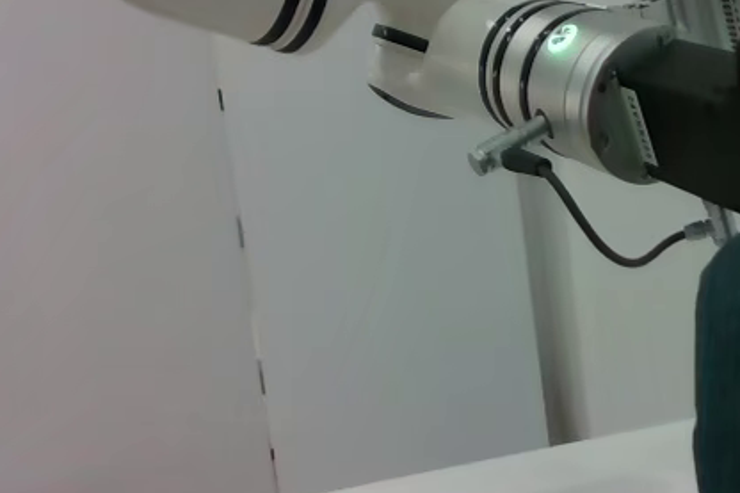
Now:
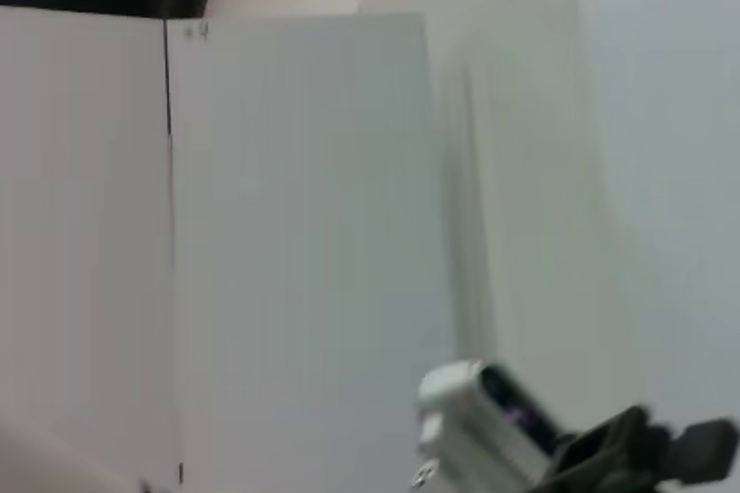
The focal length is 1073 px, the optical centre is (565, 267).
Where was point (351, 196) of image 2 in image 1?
out of view
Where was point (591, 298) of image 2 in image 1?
out of view
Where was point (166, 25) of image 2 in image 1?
out of view
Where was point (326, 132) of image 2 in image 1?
out of view
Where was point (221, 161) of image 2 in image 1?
out of view
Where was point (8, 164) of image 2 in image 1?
out of view
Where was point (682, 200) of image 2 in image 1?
out of view
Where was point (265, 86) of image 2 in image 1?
out of view
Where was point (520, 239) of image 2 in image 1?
out of view
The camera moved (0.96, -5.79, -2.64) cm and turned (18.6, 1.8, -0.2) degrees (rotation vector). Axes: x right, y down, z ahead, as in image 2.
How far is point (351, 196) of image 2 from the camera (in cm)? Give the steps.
In image 1: out of view, so can't triangulate
Depth: about 142.7 cm
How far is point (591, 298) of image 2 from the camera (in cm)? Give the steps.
In image 1: out of view, so can't triangulate
Depth: about 112.1 cm
